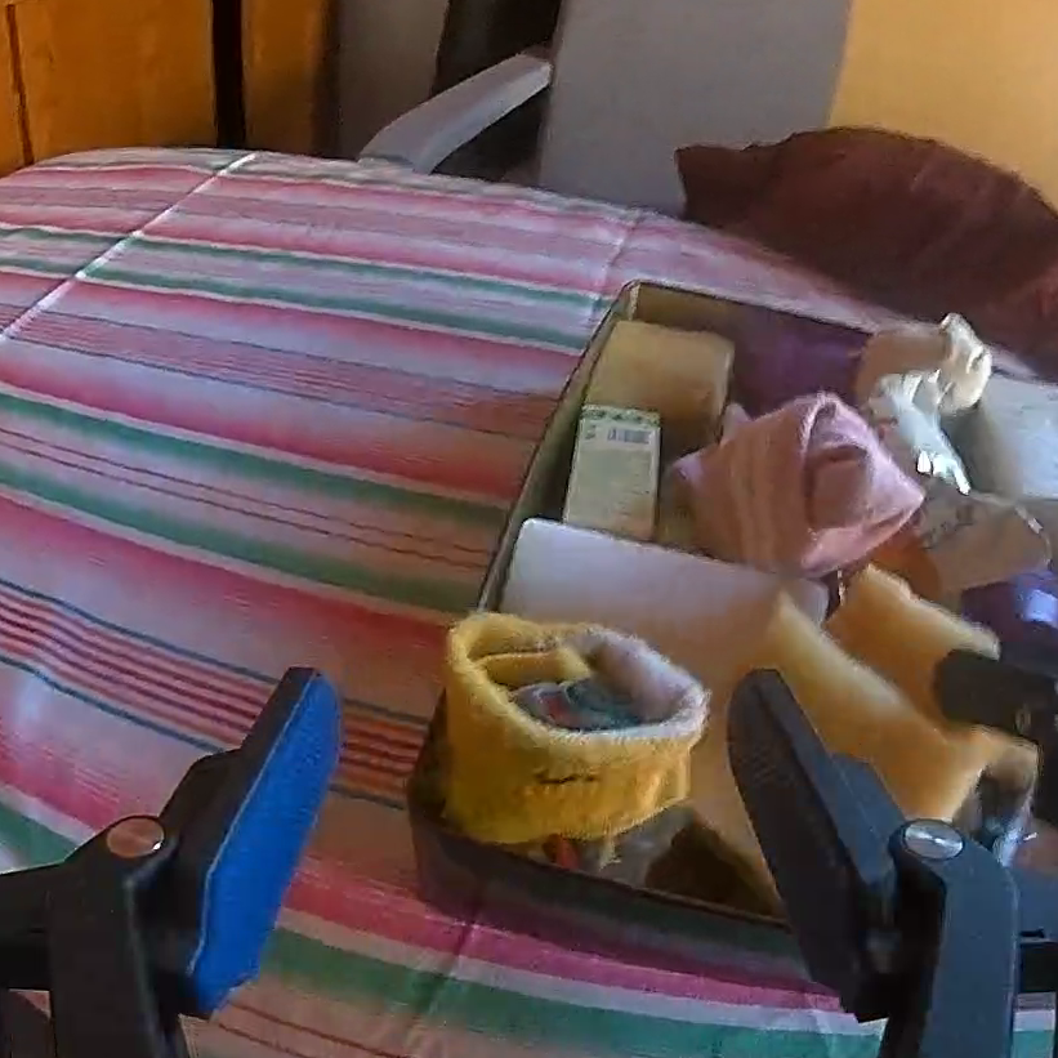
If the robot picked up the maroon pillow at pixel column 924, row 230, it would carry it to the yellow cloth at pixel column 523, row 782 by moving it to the left in the frame.
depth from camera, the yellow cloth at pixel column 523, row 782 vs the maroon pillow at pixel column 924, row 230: closer
